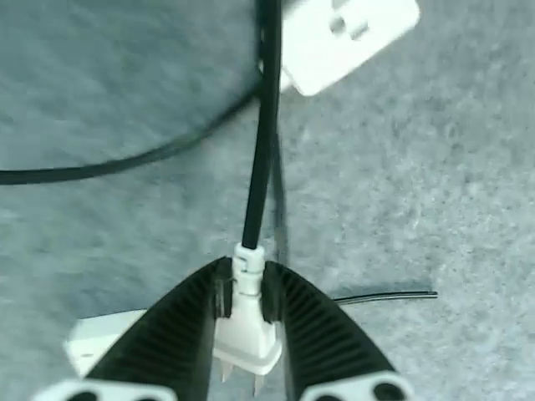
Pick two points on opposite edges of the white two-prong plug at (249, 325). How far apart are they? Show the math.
True size ~ 4.1 cm
Edge pixels: (245, 369), (258, 248)
Apparent size = sqrt((258 - 245)**2 + (369 - 248)**2) = 122 px
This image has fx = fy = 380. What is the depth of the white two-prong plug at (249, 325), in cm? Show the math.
Distance from the camera = focal length * true size / apparent size = 380 * 4.1 / 122 = 12.8 cm
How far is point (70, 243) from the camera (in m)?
0.19
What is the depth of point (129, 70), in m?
0.16
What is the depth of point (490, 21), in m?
0.15
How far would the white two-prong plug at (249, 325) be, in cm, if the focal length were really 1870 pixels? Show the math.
Distance from the camera = focal length * true size / apparent size = 1870 * 4.1 / 122 = 62.8 cm
